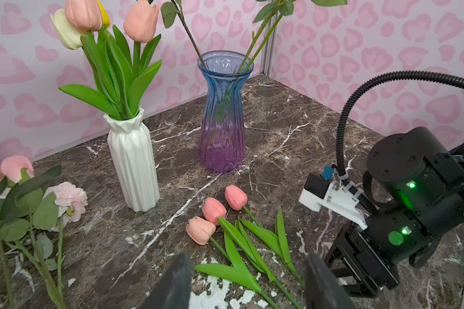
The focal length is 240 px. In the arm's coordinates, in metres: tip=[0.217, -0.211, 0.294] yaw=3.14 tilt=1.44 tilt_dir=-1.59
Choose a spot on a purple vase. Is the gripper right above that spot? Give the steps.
Purple vase: pixel (222, 135)
Spot straight below the gripper: below the picture
Gap right in the picture: about -0.031 m
Gap up in the picture: about 0.333 m
Picture right, in the arm's axes = (cos(yaw), sin(yaw)) = (cos(3.14), sin(3.14)) = (-1.000, 0.002)
Picture up, in the arm's axes = (-sin(yaw), cos(yaw)) = (-0.002, -1.000)
Move = gap right * picture right + gap up * picture up = -0.031 * (-1.000, 0.002) + 0.333 * (-0.002, -1.000) = (0.030, -0.333) m
Goal = tip + move = (0.217, -0.211) + (0.030, -0.333) = (0.247, -0.544) m
Length of the move = sqrt(0.030^2 + (-0.333)^2) = 0.334 m
Lined up (within 0.02 m)? 0.334 >= 0.02, so no
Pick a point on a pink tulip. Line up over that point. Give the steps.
Pink tulip: pixel (141, 18)
Spot straight below the gripper: below the picture
Gap right in the picture: about -0.118 m
Gap up in the picture: about 0.232 m
Picture right, in the arm's axes = (cos(yaw), sin(yaw)) = (cos(3.14), sin(3.14)) = (-1.000, 0.002)
Picture up, in the arm's axes = (-sin(yaw), cos(yaw)) = (-0.002, -1.000)
Move = gap right * picture right + gap up * picture up = -0.118 * (-1.000, 0.002) + 0.232 * (-0.002, -1.000) = (0.118, -0.232) m
Goal = tip + move = (0.217, -0.211) + (0.118, -0.232) = (0.335, -0.443) m
Length of the move = sqrt(0.118^2 + (-0.232)^2) = 0.260 m
Lined up to begin with (within 0.02 m)? 0.260 >= 0.02, so no
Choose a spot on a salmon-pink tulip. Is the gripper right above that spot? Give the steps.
Salmon-pink tulip: pixel (81, 7)
Spot straight below the gripper: below the picture
Gap right in the picture: about -0.183 m
Gap up in the picture: about 0.236 m
Picture right, in the arm's axes = (cos(yaw), sin(yaw)) = (cos(3.14), sin(3.14)) = (-1.000, 0.002)
Picture up, in the arm's axes = (-sin(yaw), cos(yaw)) = (-0.002, -1.000)
Move = gap right * picture right + gap up * picture up = -0.183 * (-1.000, 0.002) + 0.236 * (-0.002, -1.000) = (0.183, -0.236) m
Goal = tip + move = (0.217, -0.211) + (0.183, -0.236) = (0.400, -0.447) m
Length of the move = sqrt(0.183^2 + (-0.236)^2) = 0.299 m
Lined up (within 0.02 m)? 0.299 >= 0.02, so no
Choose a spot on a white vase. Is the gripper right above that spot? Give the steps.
White vase: pixel (129, 140)
Spot straight below the gripper: below the picture
Gap right in the picture: about -0.159 m
Gap up in the picture: about 0.230 m
Picture right, in the arm's axes = (cos(yaw), sin(yaw)) = (cos(3.14), sin(3.14)) = (-1.000, 0.002)
Picture up, in the arm's axes = (-sin(yaw), cos(yaw)) = (-0.002, -1.000)
Move = gap right * picture right + gap up * picture up = -0.159 * (-1.000, 0.002) + 0.230 * (-0.002, -1.000) = (0.159, -0.230) m
Goal = tip + move = (0.217, -0.211) + (0.159, -0.230) = (0.376, -0.441) m
Length of the move = sqrt(0.159^2 + (-0.230)^2) = 0.280 m
Lined up (within 0.02 m)? 0.280 >= 0.02, so no
